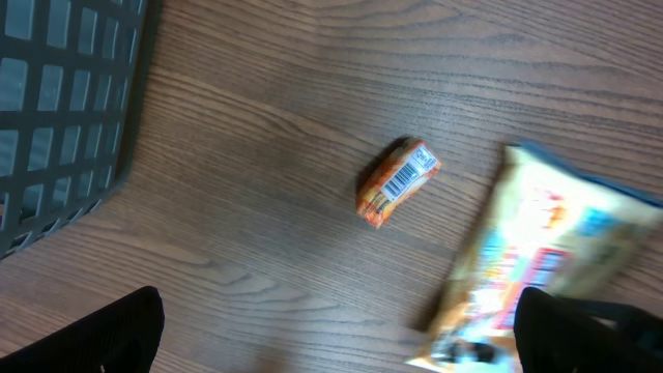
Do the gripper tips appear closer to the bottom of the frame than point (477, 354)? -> No.
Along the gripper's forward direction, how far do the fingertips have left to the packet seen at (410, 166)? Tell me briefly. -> Around 16 cm forward.
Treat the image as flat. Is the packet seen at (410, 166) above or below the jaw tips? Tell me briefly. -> The packet seen at (410, 166) appears above the jaw tips in the image.
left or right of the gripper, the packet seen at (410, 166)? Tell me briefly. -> Right, I think.
